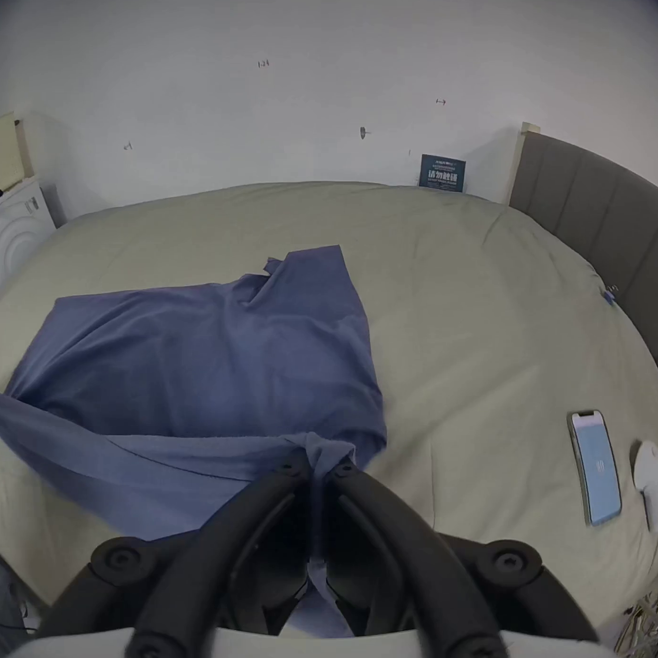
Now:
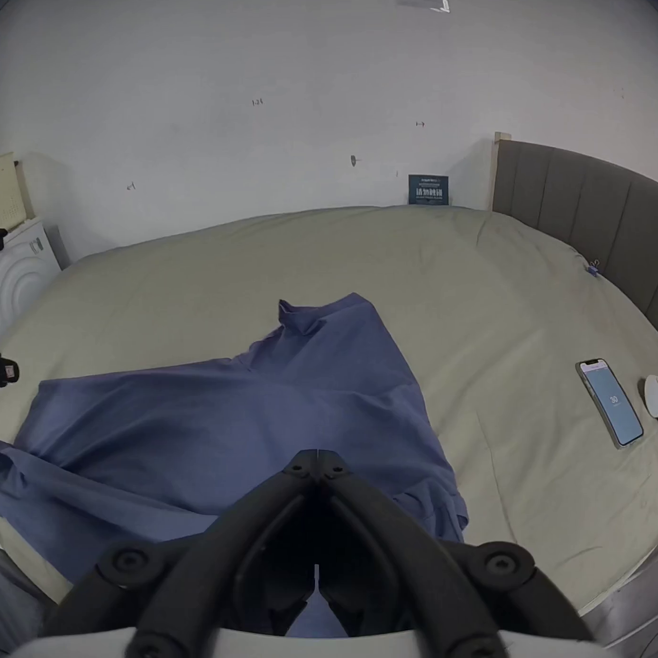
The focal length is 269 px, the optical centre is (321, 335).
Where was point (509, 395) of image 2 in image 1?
[479, 445]
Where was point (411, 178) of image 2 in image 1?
[424, 158]
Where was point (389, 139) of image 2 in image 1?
[405, 114]
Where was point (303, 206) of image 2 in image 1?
[304, 177]
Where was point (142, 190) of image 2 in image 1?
[139, 151]
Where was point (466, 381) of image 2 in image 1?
[432, 421]
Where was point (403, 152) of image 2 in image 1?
[419, 130]
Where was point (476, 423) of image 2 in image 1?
[429, 476]
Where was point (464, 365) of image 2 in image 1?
[434, 399]
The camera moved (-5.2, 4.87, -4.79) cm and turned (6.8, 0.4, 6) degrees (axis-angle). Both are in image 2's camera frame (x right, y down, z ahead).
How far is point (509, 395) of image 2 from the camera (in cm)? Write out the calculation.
Same point in image 1: (479, 445)
Lens distortion: too large to triangulate
Depth ≈ 26.0 cm
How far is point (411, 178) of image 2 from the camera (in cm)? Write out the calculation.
Same point in image 1: (424, 158)
Lens distortion: too large to triangulate
Depth ≈ 91.6 cm
